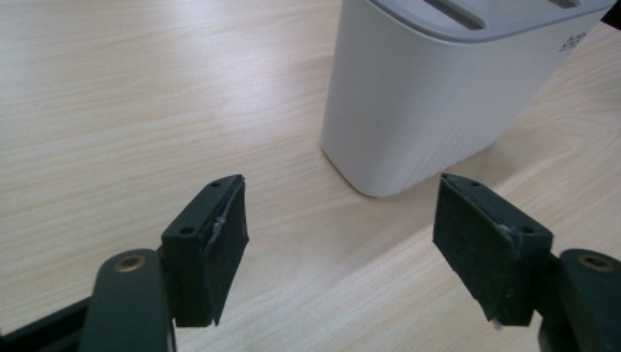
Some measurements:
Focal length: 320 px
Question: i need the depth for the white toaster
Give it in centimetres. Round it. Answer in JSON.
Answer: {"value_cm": 14}

